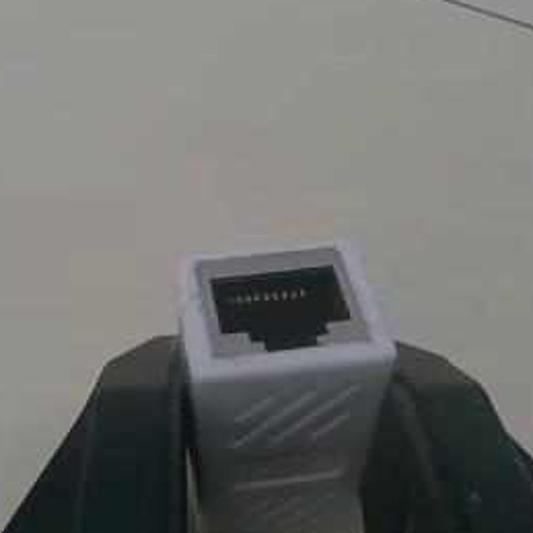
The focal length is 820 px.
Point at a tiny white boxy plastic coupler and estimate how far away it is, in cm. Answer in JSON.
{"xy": [285, 389], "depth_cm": 8.1}
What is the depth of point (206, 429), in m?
0.083
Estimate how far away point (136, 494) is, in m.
0.065
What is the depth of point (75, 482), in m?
0.066
